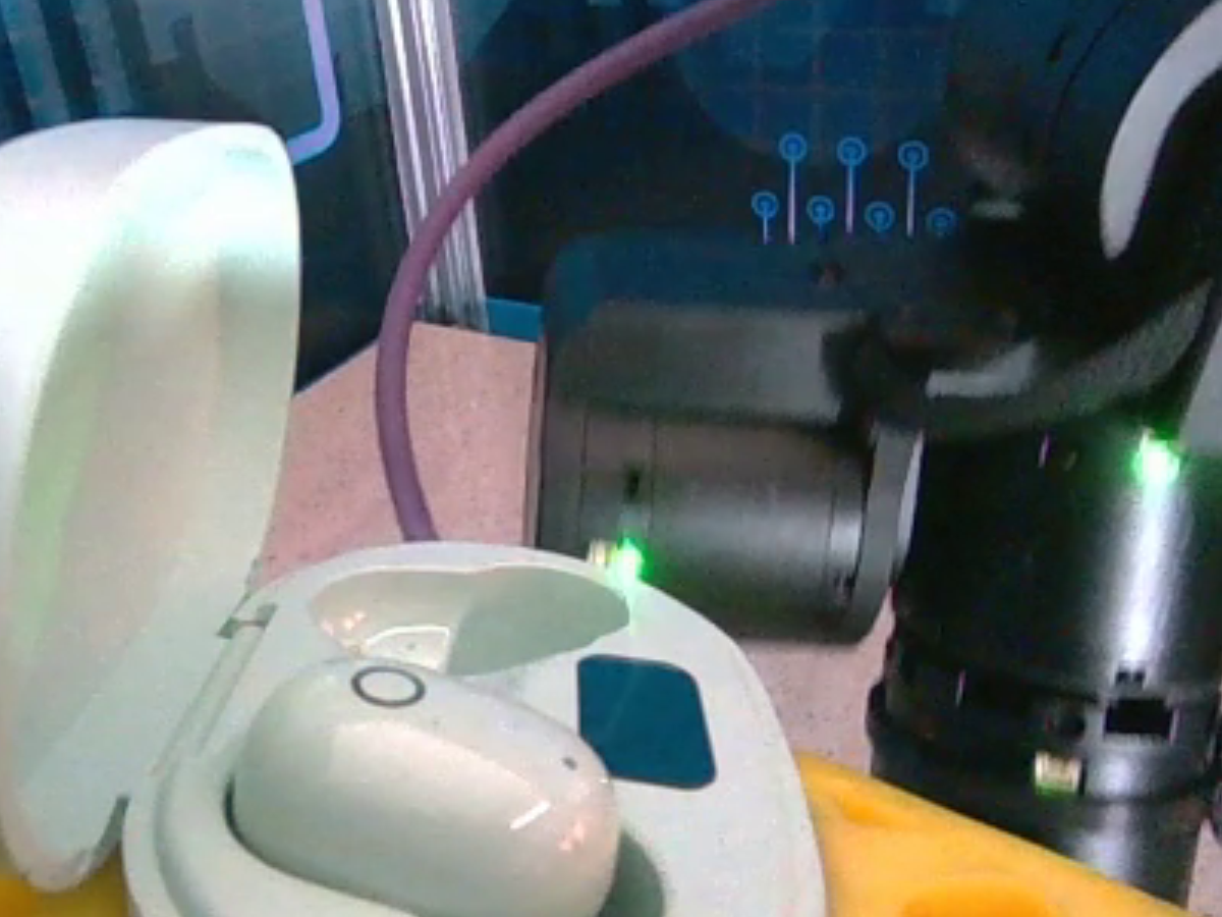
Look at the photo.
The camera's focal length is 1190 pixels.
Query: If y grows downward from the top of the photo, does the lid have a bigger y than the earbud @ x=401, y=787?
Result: no
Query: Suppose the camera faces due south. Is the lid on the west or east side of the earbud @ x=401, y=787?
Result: east
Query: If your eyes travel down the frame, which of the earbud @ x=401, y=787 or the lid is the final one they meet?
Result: the earbud
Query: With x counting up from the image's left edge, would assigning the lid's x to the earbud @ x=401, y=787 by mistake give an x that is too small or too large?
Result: too small
